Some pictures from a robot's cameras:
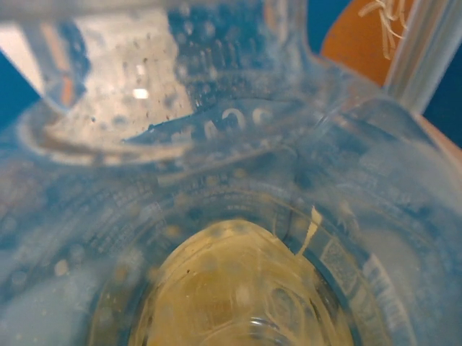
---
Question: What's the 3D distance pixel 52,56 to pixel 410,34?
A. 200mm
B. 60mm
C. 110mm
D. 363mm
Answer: D

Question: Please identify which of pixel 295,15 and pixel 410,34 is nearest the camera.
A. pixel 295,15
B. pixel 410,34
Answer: A

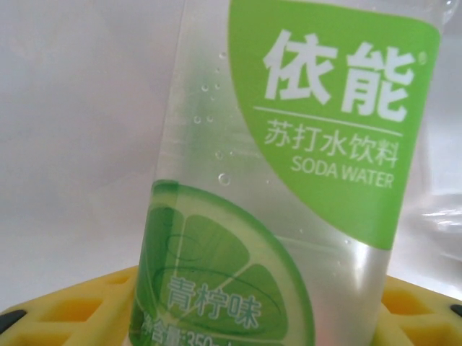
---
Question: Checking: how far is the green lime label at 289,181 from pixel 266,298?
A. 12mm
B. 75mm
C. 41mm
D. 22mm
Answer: D

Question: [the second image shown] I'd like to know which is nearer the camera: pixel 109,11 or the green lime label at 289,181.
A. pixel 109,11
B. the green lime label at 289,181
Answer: B

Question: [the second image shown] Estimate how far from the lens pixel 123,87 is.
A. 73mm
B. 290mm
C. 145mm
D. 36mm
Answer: C

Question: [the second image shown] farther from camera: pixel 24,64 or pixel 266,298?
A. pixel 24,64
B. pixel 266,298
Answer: A

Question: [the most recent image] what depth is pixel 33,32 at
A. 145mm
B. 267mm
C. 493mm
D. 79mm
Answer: A

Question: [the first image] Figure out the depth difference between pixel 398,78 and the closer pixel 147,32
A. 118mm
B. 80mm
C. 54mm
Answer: A

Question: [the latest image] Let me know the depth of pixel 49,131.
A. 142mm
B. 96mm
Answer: A

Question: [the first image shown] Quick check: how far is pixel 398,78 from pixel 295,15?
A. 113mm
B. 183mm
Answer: B

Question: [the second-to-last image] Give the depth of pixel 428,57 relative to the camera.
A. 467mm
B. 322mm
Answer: B

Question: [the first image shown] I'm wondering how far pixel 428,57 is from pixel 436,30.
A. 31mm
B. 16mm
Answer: A

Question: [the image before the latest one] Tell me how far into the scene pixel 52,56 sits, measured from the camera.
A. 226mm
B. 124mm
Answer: A

